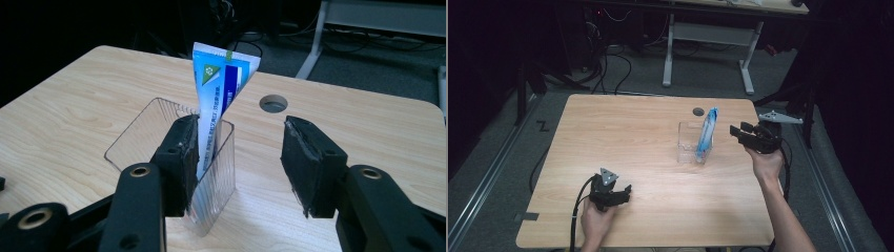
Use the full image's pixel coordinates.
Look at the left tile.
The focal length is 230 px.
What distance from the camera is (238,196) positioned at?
29.7cm

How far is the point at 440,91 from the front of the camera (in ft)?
3.904

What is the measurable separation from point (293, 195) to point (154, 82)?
1.204ft

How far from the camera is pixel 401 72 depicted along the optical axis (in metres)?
1.382

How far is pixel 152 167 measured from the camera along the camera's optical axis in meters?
0.072

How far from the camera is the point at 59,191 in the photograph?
334 mm

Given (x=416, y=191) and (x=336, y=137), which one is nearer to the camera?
(x=416, y=191)

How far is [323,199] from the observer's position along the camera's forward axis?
0.076 meters

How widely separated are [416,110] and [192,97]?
14.81 inches

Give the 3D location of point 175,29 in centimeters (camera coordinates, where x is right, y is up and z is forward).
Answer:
(-33.0, 66.9, 158.8)

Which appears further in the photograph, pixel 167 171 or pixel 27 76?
pixel 27 76

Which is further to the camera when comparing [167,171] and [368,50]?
[368,50]

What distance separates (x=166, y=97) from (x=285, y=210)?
30.4 centimetres

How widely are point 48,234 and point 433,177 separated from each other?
384 mm

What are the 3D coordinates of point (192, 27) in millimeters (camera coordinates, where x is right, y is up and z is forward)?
(-195, 626, 1455)

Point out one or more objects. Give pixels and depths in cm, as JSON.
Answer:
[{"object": "tube", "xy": [218, 100], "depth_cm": 18.1}]

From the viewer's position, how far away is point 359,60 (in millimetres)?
1514

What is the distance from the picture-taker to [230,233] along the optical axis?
0.873 feet
